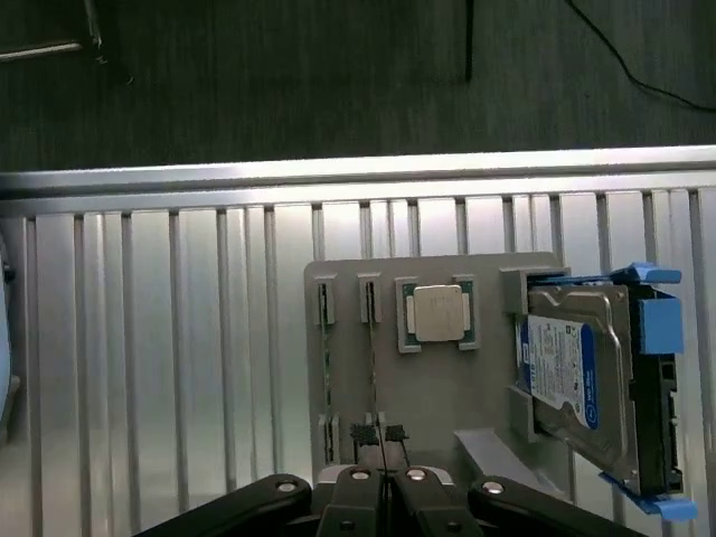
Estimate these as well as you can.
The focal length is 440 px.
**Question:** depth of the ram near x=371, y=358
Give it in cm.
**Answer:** 35.0

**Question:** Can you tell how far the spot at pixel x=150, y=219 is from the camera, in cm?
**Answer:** 36.5

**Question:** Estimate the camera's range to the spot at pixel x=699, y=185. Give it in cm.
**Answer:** 37.2

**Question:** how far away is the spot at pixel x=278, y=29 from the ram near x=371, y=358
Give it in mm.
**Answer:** 1203

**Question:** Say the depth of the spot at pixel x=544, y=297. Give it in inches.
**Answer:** 11.8

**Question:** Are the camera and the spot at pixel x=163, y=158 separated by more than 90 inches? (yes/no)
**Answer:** no

